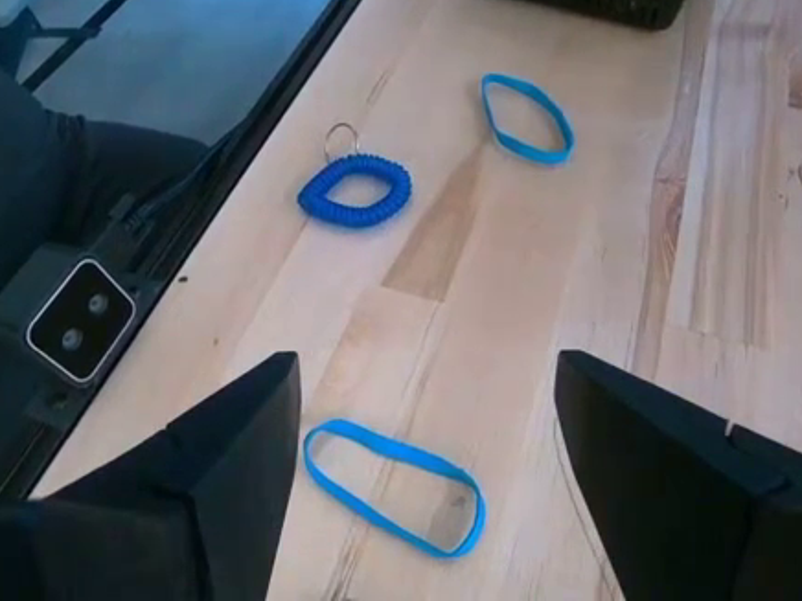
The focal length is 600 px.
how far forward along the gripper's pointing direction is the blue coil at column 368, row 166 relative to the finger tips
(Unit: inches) 8.7
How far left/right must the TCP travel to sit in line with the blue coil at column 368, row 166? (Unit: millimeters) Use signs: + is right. -19
